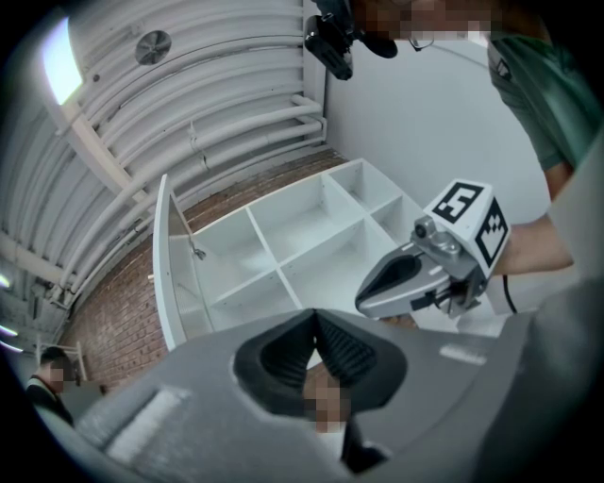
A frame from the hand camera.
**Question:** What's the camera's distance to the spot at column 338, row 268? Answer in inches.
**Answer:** 28.0

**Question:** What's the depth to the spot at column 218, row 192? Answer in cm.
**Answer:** 109.3

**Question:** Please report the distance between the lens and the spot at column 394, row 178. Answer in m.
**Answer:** 0.923

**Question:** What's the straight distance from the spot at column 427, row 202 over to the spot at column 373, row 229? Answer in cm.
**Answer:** 61.7

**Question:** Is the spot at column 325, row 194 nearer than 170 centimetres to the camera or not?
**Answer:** yes

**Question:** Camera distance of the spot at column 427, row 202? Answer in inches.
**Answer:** 30.4

